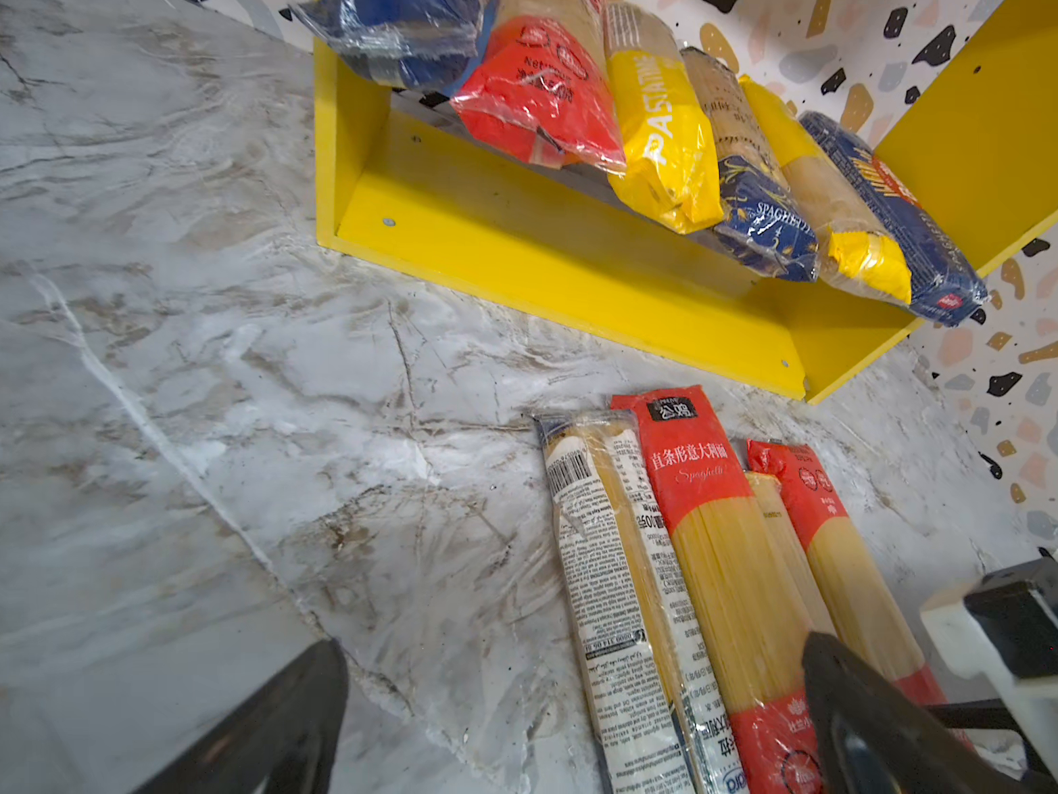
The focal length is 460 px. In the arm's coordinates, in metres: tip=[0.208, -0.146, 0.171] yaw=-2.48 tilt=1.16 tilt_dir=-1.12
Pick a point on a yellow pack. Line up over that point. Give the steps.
Yellow pack: at (665, 187)
Where the gripper would land: (423, 735)
Error right in the image: about 0.062 m
Error up in the image: about 0.236 m
Image right, in the arm's axes = (cos(yaw), sin(yaw)) = (cos(-2.48), sin(-2.48)) = (-0.789, -0.614)
Image up, in the arm's axes = (-sin(yaw), cos(yaw)) = (0.614, -0.789)
Move = error right * image right + error up * image up = 0.062 * (-0.789, -0.614) + 0.236 * (0.614, -0.789) = (0.096, -0.224) m
Target = tip + move = (0.208, -0.146) + (0.096, -0.224) = (0.304, -0.370) m
Distance to move = sqrt(0.096^2 + (-0.224)^2) = 0.244 m
Lined up before moving (within 0.02 m)? 0.244 >= 0.02, so no
